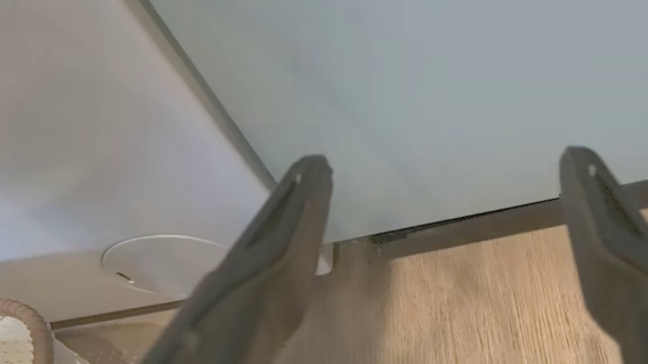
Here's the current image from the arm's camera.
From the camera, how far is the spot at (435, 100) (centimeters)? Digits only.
31.8
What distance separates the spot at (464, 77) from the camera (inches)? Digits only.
11.9
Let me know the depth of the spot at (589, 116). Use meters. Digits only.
0.330
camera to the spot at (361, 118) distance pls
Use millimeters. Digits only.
331
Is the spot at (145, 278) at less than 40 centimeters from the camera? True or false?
false
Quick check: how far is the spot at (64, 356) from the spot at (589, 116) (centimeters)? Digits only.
38.3
